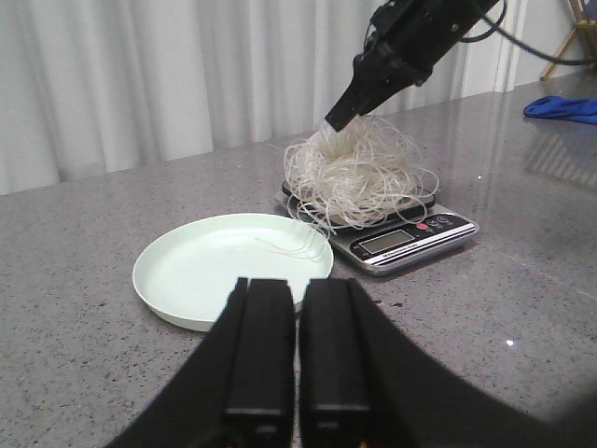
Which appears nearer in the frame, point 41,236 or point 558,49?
point 41,236

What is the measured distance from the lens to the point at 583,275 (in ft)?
1.40

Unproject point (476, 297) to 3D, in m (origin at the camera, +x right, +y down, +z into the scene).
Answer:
(0.154, 0.081, 0.399)

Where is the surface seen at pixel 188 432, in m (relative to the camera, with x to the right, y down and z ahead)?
(-0.015, 0.031, 0.063)

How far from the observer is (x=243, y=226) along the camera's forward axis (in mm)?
505

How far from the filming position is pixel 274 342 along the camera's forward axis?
0.286 feet

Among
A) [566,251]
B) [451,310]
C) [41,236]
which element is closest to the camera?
[451,310]

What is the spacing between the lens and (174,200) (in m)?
0.60

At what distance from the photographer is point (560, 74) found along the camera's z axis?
1.31m

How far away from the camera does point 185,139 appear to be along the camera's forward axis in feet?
2.52

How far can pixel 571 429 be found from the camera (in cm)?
27.8

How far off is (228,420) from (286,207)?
45.7cm

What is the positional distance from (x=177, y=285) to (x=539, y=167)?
0.55m

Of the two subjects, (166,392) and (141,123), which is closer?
(166,392)

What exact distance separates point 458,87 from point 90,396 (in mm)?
1061

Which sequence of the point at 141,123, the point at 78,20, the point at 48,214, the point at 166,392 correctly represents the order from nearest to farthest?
1. the point at 166,392
2. the point at 48,214
3. the point at 78,20
4. the point at 141,123

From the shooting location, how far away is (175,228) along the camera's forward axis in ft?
1.74

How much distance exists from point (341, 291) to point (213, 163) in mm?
647

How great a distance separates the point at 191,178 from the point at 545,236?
18.31 inches

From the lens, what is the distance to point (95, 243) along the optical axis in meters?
0.50

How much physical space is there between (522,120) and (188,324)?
31.94 inches

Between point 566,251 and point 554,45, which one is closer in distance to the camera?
point 566,251

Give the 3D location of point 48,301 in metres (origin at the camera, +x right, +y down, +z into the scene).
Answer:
(-0.222, 0.087, 0.408)
